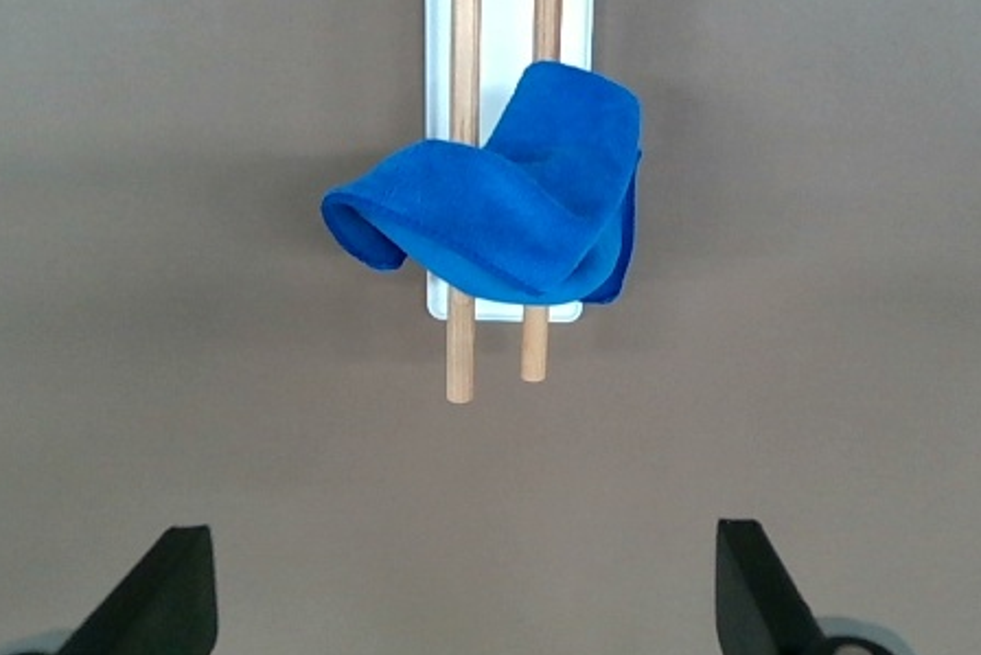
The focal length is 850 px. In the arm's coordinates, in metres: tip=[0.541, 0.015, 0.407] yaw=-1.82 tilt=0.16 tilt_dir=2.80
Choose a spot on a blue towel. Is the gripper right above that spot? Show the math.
Blue towel: at (524, 220)
Where the gripper would land: (508, 229)
Gap right in the picture ≈ 0.007 m
Gap up in the picture ≈ 0.004 m
Picture right, in the arm's axes = (cos(yaw), sin(yaw)) = (cos(-1.82), sin(-1.82)) = (-0.247, -0.969)
Picture up, in the arm's axes = (-sin(yaw), cos(yaw)) = (0.969, -0.247)
Move = gap right × picture right + gap up × picture up = 0.007 × (-0.247, -0.969) + 0.004 × (0.969, -0.247) = (0.002, -0.008) m
New position = tip + move = (0.541, 0.015) + (0.002, -0.008) = (0.543, 0.007) m
Distance to move = √(0.002² + (-0.008)²) = 0.008 m
Lined up (within 0.02 m)? 0.008 < 0.02, so yes
